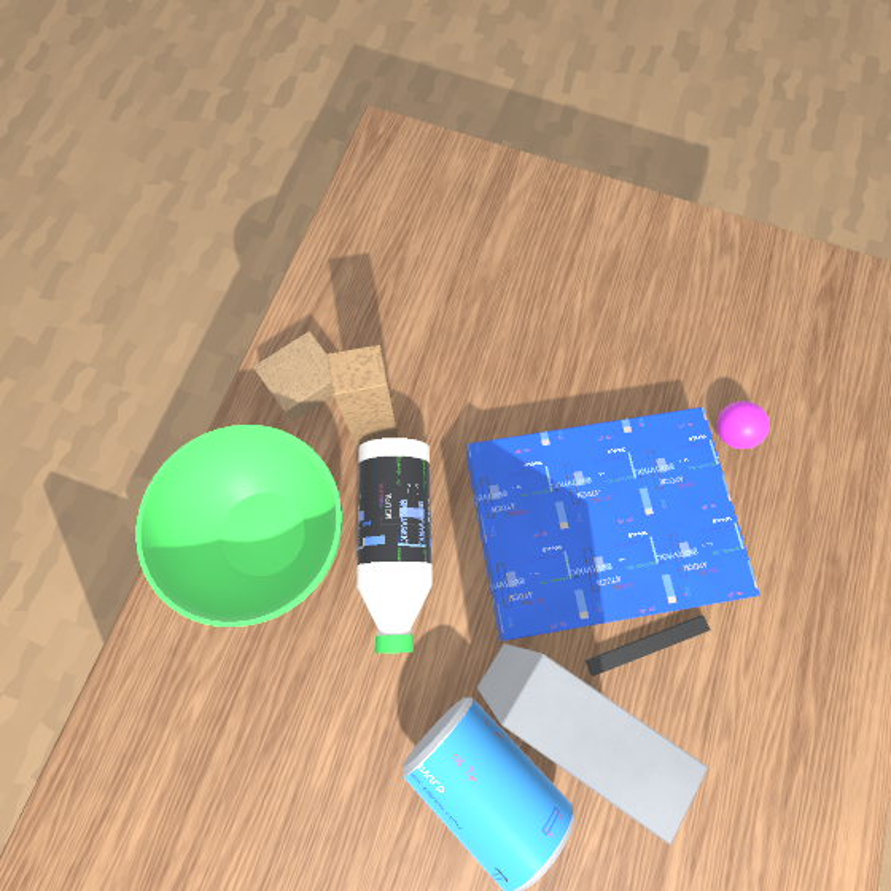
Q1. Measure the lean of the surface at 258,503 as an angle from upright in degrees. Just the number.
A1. 90

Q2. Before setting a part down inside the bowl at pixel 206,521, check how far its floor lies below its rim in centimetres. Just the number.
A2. 6.7

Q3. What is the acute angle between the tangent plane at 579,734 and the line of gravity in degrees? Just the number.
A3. 90

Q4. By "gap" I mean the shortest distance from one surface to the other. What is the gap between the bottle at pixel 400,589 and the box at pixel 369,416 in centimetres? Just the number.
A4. 0.7

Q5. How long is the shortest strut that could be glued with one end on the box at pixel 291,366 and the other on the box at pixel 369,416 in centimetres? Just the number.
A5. 3.0

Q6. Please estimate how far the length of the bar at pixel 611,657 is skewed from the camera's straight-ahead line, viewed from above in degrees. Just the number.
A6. 68

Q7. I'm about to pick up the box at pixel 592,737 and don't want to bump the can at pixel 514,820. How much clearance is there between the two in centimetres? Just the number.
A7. 0.7

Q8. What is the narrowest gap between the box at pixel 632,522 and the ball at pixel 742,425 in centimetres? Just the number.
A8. 1.7

